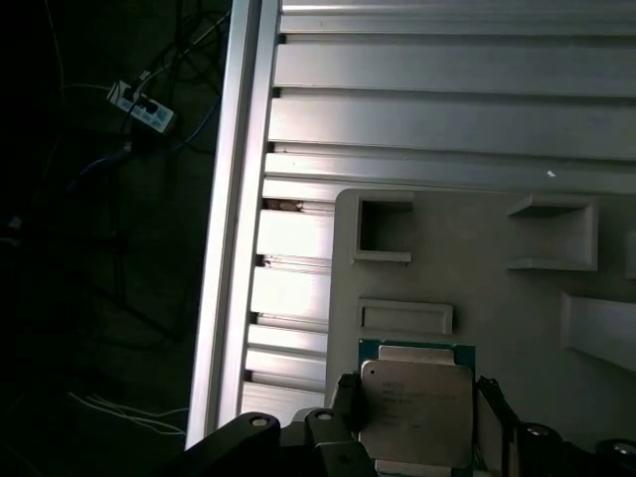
the spot at (566, 439) range from camera: 9.1 inches
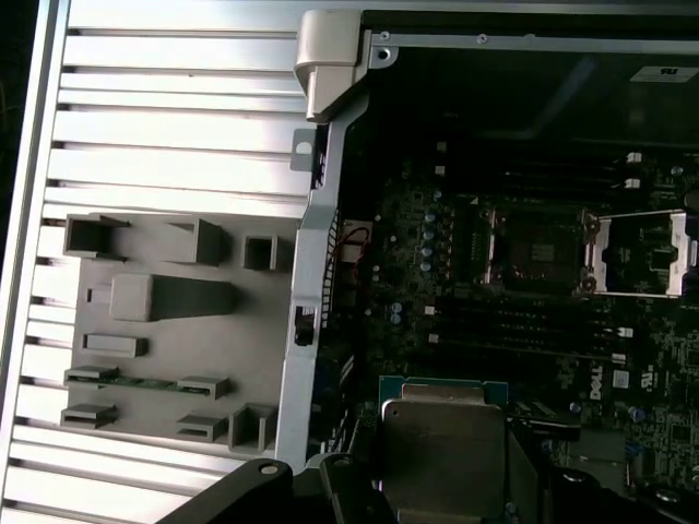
the thin green memory stick at (143, 382) range from camera: 15.2 inches
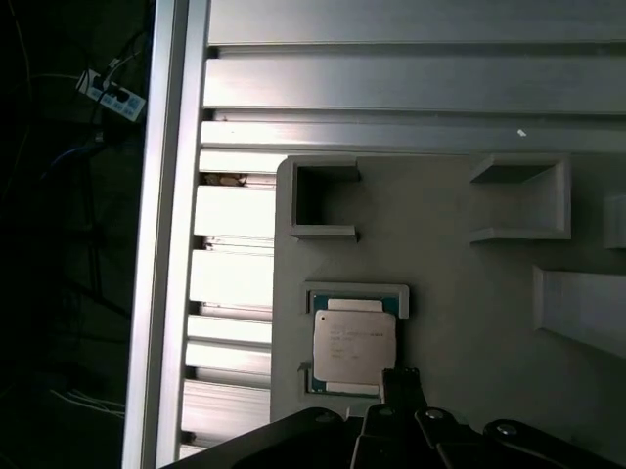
the chip at (354, 342) range from camera: 7.8 inches
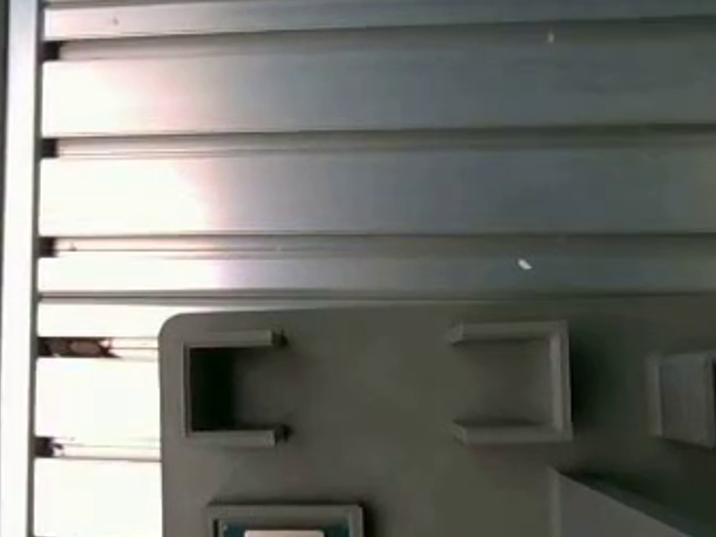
the spot at (45, 454) range from camera: 12.5 inches
